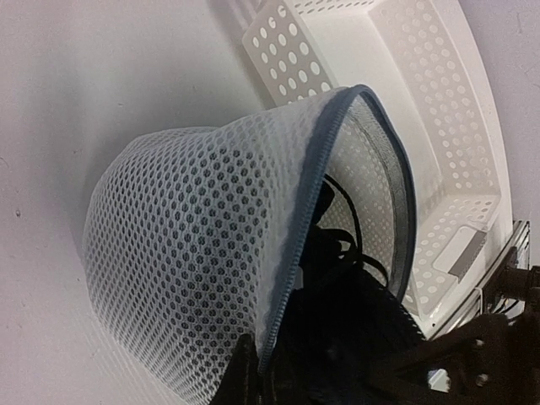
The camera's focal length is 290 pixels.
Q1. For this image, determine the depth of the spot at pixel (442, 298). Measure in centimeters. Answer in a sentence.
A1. The camera sees the spot at pixel (442, 298) at a depth of 22.1 centimeters.

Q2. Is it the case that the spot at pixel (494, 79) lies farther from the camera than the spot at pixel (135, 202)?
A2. Yes.

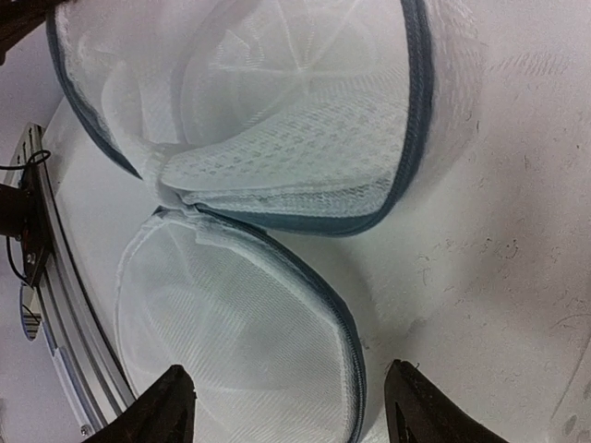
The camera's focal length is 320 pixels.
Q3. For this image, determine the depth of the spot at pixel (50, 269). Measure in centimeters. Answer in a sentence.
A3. The camera sees the spot at pixel (50, 269) at a depth of 26.8 centimeters.

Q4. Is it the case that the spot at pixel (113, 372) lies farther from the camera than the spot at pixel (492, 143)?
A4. Yes.

